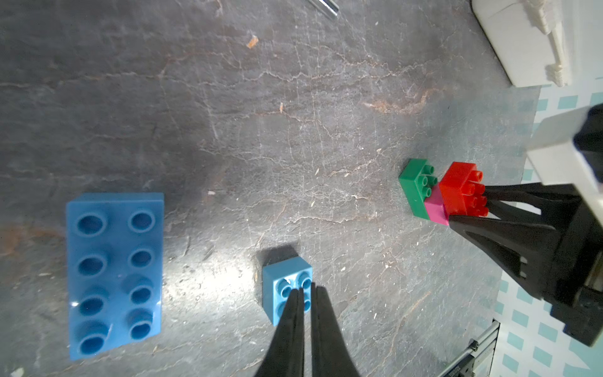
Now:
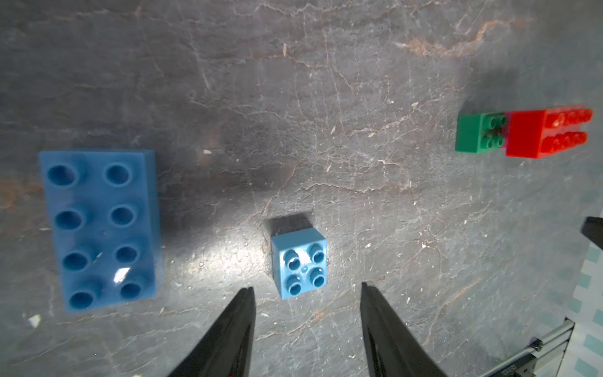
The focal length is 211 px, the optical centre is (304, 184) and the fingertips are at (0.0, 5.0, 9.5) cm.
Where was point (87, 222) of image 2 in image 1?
[107, 267]
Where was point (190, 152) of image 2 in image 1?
[196, 193]
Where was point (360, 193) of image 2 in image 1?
[337, 224]
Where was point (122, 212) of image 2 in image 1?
[140, 255]
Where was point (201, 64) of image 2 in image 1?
[212, 118]
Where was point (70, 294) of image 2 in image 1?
[80, 340]
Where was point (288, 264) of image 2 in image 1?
[282, 292]
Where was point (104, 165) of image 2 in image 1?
[131, 213]
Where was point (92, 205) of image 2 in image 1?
[113, 250]
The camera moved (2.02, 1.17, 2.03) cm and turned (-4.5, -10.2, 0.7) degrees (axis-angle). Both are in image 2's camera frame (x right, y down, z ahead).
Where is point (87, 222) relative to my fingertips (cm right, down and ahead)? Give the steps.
In image 1: (107, 267)
Lens distortion: small
With the camera's turn undone = (107, 267) rotated by (4.5, 10.2, -0.7) degrees = (172, 241)
Parallax in x = 172 - 87 = 85 px
Pixels from centre = 172 - 304 = -132 px
Depth = (focal length * move right - pixels from centre * move ahead) / parallax = (211 * 2.02 - (-132) * 2.03) / 85 = (426.22 - (-267.96)) / 85 = 694.18 / 85 = 8.2 cm
Right of the camera = (x - centre x) * depth / focal length = (87 - 304) * 8.2 / 211 = -8.4 cm
Down from the camera = (y - centre y) * depth / focal length = (222 - 184) * 8.2 / 211 = 1.5 cm
Offset = (right, down, depth) - fingertips = (-8.4, 1.5, 8.2) - (0.0, 5.0, 9.5) = (-8.4, -3.5, -1.3) cm
Would closing now pinch that exact spot? no
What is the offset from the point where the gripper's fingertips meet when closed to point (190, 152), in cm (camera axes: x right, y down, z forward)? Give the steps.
In image 1: (196, 193)
Lens distortion: small
With the camera's turn undone = (196, 193) rotated by (4.5, 10.2, -0.7) degrees = (240, 177)
Parallax in x = 240 - 190 = 50 px
Pixels from centre = 240 - 304 = -64 px
Depth = (focal length * move right - pixels from centre * move ahead) / parallax = (211 * 2.02 - (-64) * 2.03) / 50 = (426.22 - (-129.92)) / 50 = 556.14 / 50 = 11.1 cm
Right of the camera = (x - centre x) * depth / focal length = (190 - 304) * 11.1 / 211 = -6.0 cm
Down from the camera = (y - centre y) * depth / focal length = (152 - 184) * 11.1 / 211 = -1.7 cm
Offset = (right, down, depth) - fingertips = (-6.0, -1.7, 11.1) - (0.0, 5.0, 9.5) = (-6.0, -6.7, 1.6) cm
Would closing now pinch that exact spot? no
